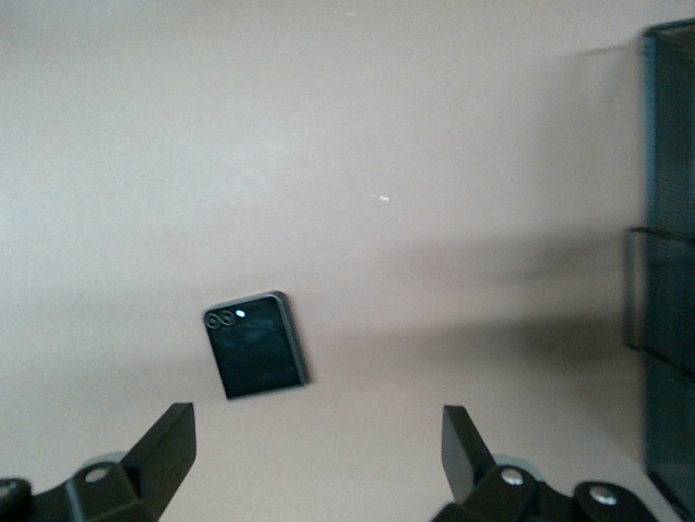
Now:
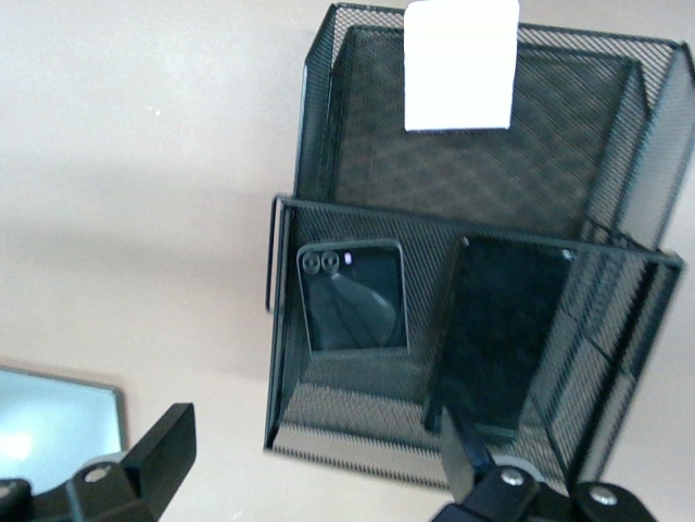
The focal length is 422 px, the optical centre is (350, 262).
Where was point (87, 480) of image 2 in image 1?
on the gripper
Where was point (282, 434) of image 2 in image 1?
out of view
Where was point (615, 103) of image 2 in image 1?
out of view
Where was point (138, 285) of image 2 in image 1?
[376, 425]
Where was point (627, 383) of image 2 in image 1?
out of view
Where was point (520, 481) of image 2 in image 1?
on the gripper
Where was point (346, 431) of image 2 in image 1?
out of view
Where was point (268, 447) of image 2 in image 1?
out of view
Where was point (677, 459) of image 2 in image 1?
out of view
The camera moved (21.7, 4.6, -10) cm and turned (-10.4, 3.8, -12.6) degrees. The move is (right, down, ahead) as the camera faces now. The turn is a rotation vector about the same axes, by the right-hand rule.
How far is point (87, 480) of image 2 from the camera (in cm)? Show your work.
In image 1: it moves with the camera, so can't triangulate
Estimated depth: about 10.3 cm
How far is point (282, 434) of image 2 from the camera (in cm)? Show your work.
In image 1: out of view, so can't triangulate
Estimated depth: about 34.0 cm
